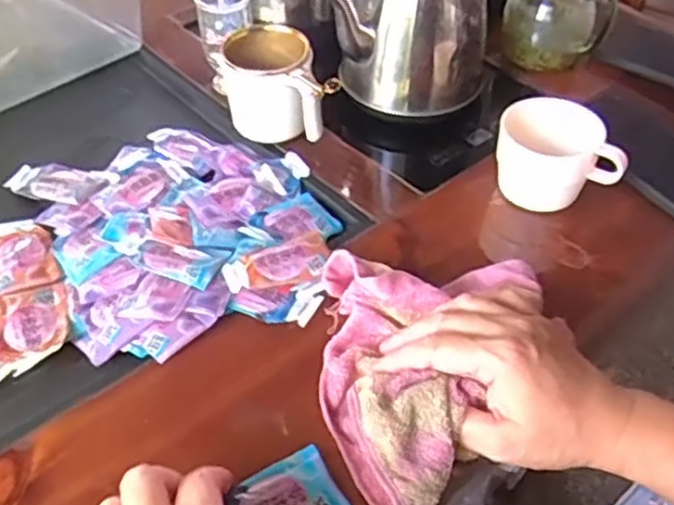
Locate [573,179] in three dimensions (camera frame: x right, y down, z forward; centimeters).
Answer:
(18.6, -5.7, 55.0)

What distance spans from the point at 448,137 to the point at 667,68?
30.9 cm

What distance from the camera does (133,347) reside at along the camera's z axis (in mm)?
467

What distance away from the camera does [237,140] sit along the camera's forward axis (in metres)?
0.652

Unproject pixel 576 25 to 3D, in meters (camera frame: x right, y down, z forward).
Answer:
(0.248, -0.234, 0.735)

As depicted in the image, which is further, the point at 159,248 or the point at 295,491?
the point at 159,248

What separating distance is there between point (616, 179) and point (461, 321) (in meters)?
0.207

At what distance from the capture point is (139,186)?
0.585 metres

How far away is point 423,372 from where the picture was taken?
1.342 ft

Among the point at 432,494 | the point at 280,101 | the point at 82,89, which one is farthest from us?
the point at 82,89

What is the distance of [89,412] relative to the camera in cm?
43.0

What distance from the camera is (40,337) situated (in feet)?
1.611

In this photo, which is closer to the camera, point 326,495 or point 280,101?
point 326,495

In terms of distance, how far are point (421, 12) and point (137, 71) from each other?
0.309m

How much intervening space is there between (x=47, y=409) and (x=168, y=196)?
0.198m

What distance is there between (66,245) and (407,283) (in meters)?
0.273

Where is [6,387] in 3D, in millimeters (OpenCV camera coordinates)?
(-219, 90, 463)

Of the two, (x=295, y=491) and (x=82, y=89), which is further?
(x=82, y=89)

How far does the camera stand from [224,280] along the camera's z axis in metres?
0.496

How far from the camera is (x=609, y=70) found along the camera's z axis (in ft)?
2.425

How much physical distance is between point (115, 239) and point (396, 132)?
0.272 m

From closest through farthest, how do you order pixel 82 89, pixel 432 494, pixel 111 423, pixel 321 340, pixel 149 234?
pixel 432 494 < pixel 111 423 < pixel 321 340 < pixel 149 234 < pixel 82 89

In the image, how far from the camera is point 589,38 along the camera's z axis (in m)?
0.781
